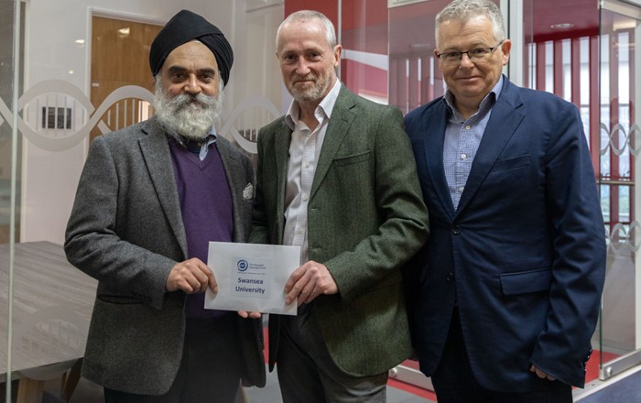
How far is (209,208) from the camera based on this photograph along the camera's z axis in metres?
2.04

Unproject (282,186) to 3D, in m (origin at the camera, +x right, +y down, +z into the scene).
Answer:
(-0.12, -0.05, 2.06)

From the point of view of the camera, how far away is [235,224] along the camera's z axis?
2098mm

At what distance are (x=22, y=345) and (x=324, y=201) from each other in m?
1.36

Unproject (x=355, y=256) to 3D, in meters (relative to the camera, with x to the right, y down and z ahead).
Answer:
(0.10, 0.16, 1.91)

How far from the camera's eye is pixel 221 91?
2.20 metres

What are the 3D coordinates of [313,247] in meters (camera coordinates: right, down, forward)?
(-0.02, 0.14, 1.98)

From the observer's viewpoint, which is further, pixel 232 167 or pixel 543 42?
pixel 543 42

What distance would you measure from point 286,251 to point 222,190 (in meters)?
0.35

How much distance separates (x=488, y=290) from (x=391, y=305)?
0.30 m

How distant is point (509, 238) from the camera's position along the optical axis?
1.92 m

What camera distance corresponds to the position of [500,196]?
75.6 inches

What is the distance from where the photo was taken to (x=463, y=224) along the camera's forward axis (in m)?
1.96

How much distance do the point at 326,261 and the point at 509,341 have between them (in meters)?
0.59

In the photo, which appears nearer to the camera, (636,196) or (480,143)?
(480,143)

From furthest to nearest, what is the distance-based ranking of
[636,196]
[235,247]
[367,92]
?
[636,196] → [367,92] → [235,247]

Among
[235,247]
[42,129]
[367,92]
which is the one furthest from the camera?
[367,92]

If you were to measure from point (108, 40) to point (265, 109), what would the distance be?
3.06ft

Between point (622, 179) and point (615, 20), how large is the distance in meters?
1.13

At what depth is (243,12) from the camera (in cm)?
318

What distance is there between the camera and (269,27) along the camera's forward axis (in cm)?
333

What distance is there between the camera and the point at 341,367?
193 centimetres

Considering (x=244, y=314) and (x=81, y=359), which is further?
(x=81, y=359)
